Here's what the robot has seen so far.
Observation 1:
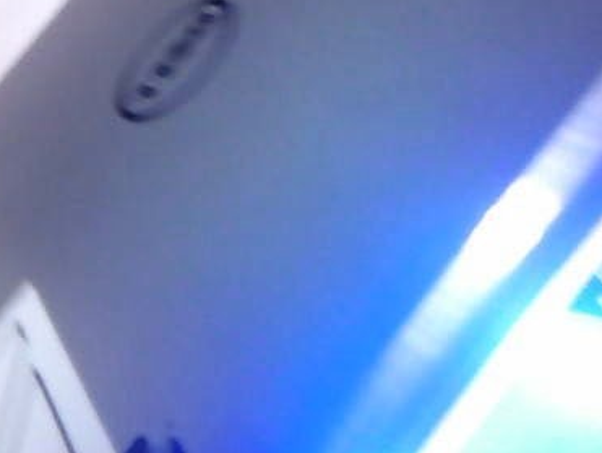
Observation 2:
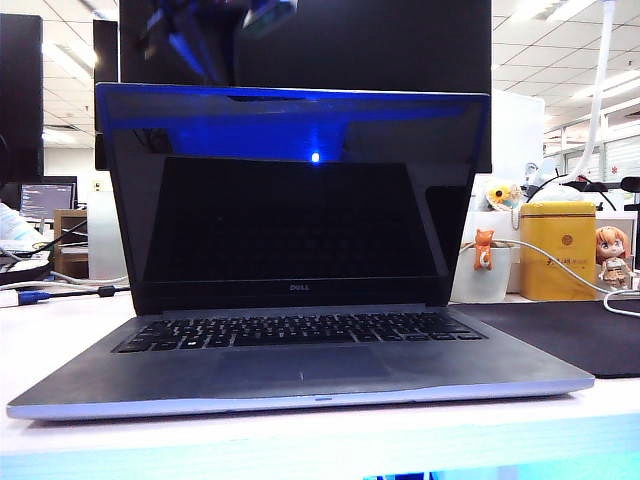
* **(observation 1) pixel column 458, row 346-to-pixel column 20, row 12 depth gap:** 7.2 inches
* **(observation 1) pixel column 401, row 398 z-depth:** 3.5 inches
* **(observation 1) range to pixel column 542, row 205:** 3.4 inches
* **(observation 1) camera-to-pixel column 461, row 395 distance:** 3.4 inches
